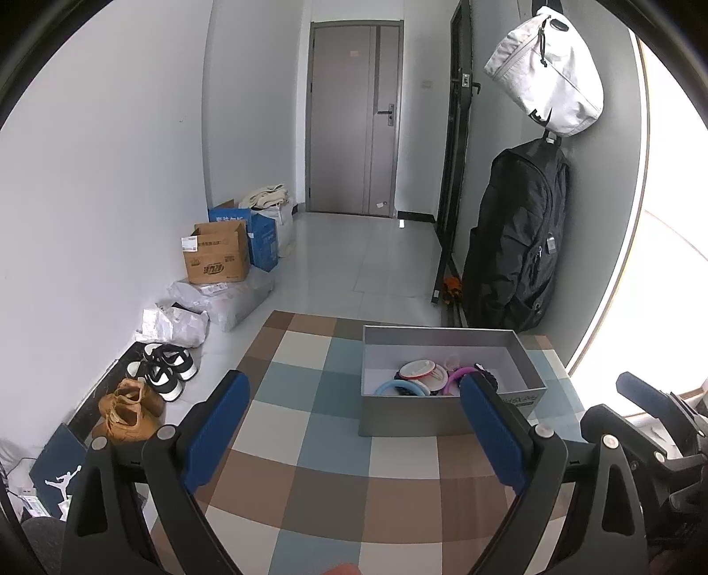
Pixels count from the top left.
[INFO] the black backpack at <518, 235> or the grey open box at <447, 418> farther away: The black backpack.
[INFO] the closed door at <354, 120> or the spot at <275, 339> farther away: The closed door at <354, 120>.
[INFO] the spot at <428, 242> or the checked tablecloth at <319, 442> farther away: The spot at <428, 242>.
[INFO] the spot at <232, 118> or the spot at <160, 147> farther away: The spot at <232, 118>.
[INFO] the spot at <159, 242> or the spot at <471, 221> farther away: The spot at <471, 221>.
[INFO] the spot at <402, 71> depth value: 170.5 centimeters.
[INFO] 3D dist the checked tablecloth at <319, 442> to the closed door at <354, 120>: 249.9 centimeters.
